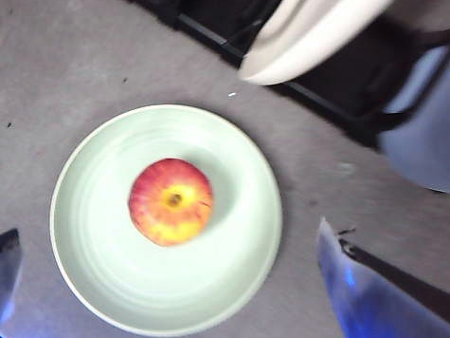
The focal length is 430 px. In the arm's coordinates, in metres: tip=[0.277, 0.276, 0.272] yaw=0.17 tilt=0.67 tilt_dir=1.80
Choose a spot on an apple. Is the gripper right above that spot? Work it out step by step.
Apple: at (171, 194)
Going straight down, the gripper lands at: (184, 272)
Gap right in the image ≈ -0.009 m
Gap up in the image ≈ 0.056 m
Image right, in the arm's axes = (cos(yaw), sin(yaw)) = (cos(0.17), sin(0.17)) = (0.986, 0.169)
Image up, in the arm's axes = (-sin(yaw), cos(yaw)) = (-0.169, 0.986)
Move = gap right * image right + gap up * image up = -0.009 * (0.986, 0.169) + 0.056 * (-0.169, 0.986) = (-0.018, 0.054) m
New position = tip + move = (0.277, 0.276) + (-0.018, 0.054) = (0.259, 0.330) m
Length of the move = sqrt((-0.018)^2 + 0.054^2) = 0.057 m
Lined up (within 0.02 m)? 0.057 >= 0.02, so no
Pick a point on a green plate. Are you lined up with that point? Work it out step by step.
Green plate: at (149, 289)
Going straight down, the gripper lands at: (184, 272)
Gap right in the image ≈ -0.031 m
Gap up in the image ≈ -0.014 m
Image right, in the arm's axes = (cos(yaw), sin(yaw)) = (cos(0.17), sin(0.17)) = (0.986, 0.169)
Image up, in the arm's axes = (-sin(yaw), cos(yaw)) = (-0.169, 0.986)
Move = gap right * image right + gap up * image up = -0.031 * (0.986, 0.169) + (-0.014) * (-0.169, 0.986) = (-0.028, -0.019) m
New position = tip + move = (0.277, 0.276) + (-0.028, -0.019) = (0.249, 0.257) m
Length of the move = sqrt((-0.028)^2 + (-0.019)^2) = 0.034 m
Lined up (within 0.02 m)? 0.034 >= 0.02, so no
